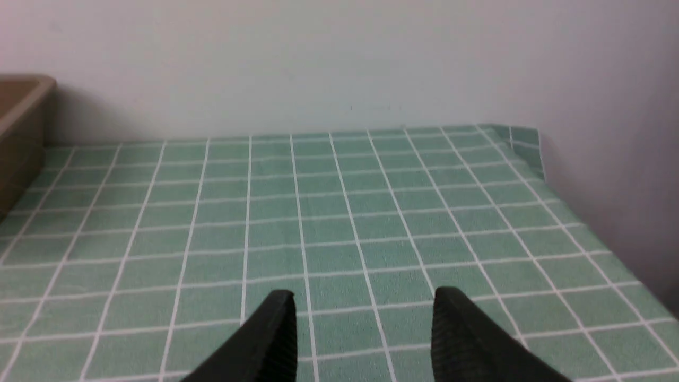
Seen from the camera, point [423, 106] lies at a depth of 60.1 cm.
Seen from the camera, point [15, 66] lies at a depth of 49.5 cm.
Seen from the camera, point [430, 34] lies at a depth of 54.9 cm.
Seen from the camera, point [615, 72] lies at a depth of 61.7 cm.
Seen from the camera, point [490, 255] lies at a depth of 40.8 cm.
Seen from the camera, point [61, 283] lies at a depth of 36.2 cm.
